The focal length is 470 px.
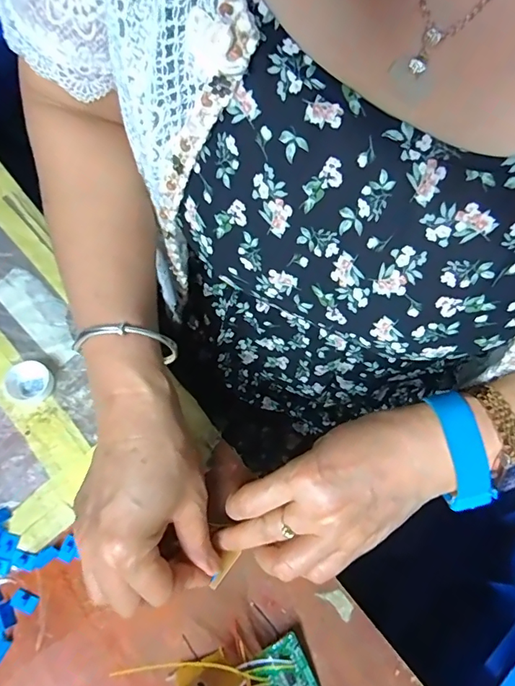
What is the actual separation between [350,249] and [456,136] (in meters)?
0.063

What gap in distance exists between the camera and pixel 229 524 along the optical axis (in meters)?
0.298

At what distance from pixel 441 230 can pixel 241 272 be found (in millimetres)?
103

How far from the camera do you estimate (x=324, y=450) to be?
263 millimetres

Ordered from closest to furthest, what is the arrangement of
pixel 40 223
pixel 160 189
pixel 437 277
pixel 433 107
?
pixel 433 107
pixel 437 277
pixel 160 189
pixel 40 223

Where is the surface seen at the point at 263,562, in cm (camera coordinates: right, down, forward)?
(0.4, 13.1, 27.5)

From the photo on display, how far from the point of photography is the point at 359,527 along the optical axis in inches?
10.07

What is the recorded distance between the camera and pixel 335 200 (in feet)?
0.684

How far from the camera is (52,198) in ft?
1.025

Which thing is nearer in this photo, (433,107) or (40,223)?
(433,107)

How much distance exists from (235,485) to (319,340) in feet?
0.391

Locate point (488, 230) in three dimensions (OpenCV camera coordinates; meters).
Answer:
(0.097, -0.047, 0.193)

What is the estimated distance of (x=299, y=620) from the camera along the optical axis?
294 millimetres

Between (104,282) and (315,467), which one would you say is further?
(104,282)

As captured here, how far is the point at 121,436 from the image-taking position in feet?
0.845

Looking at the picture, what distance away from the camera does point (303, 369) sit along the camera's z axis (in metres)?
0.370

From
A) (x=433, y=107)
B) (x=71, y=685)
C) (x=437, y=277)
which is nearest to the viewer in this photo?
(x=433, y=107)

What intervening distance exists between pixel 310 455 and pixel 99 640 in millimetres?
181

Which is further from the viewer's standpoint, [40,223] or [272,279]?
[40,223]

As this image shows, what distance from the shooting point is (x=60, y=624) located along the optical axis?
297 mm

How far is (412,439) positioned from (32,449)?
0.260 m

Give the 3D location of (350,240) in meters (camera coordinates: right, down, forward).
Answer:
(0.043, -0.047, 0.215)

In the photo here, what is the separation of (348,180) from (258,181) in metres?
0.041
